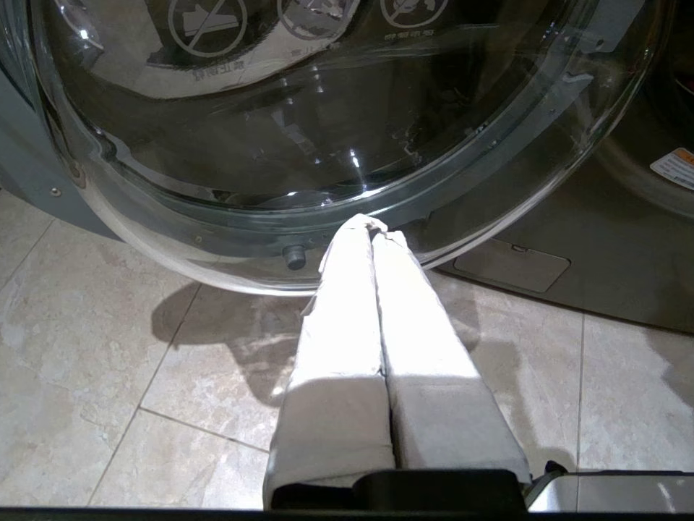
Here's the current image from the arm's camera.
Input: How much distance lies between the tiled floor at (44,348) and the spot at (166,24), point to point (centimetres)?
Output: ~66.0 centimetres
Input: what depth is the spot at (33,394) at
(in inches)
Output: ~27.8 inches
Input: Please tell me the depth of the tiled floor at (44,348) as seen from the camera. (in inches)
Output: ~29.4 inches
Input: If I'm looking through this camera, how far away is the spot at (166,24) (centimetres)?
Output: ~29.5 centimetres
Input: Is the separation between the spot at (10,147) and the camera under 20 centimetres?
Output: nope
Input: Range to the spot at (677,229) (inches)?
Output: ~24.2 inches
